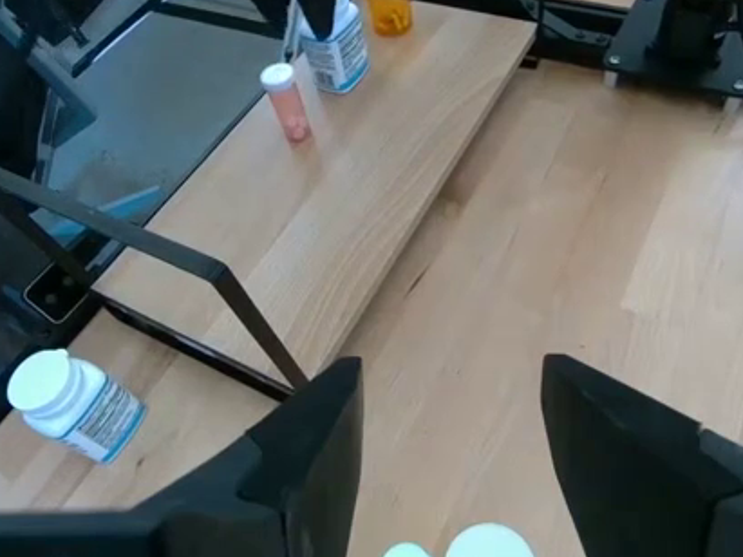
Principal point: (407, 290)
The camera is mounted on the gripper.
- Locate the small bottle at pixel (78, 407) relative to the gripper fingertips. Express the answer as x, y, z in meters on the camera axes x right, y forward, z up.
= (-0.215, 0.254, -0.059)
